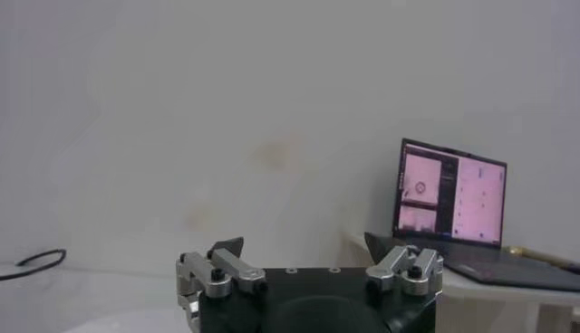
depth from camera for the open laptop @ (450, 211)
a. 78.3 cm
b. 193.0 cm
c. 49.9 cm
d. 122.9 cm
a. 78.3 cm
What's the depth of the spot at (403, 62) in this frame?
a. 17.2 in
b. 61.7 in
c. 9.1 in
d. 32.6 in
d. 32.6 in
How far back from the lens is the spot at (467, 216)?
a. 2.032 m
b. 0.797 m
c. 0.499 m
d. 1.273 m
b. 0.797 m
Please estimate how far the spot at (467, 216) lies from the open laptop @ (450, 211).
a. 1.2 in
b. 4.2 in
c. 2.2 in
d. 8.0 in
c. 2.2 in
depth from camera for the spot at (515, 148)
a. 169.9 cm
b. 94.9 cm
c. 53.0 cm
b. 94.9 cm
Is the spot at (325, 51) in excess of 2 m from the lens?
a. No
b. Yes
a. No
